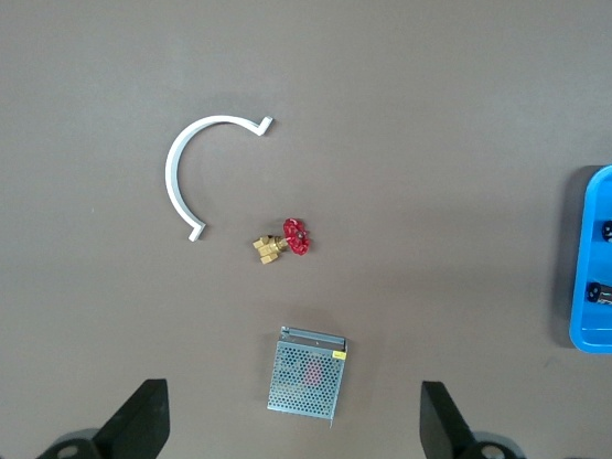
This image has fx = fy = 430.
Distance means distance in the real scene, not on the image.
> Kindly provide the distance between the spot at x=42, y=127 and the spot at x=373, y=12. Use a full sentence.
The vector from the spot at x=42, y=127 to the spot at x=373, y=12 has a length of 47.7cm.
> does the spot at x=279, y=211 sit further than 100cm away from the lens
No
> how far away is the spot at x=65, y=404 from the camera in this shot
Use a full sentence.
The z-distance from the camera to the spot at x=65, y=404 is 68.0cm.
